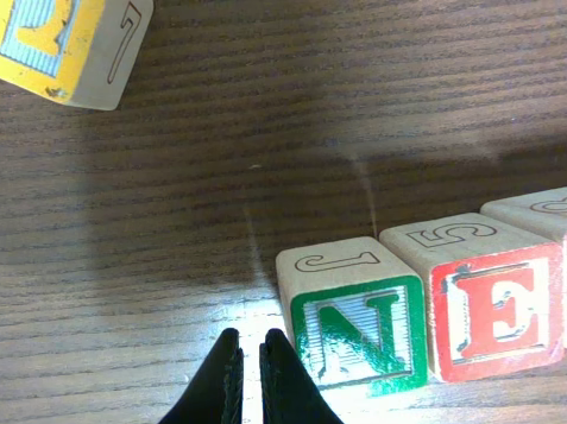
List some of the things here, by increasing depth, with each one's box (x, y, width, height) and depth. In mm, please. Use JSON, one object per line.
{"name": "green letter block", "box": [278, 238, 149, 157], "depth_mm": 79}
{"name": "red letter block", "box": [380, 214, 183, 168], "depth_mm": 84}

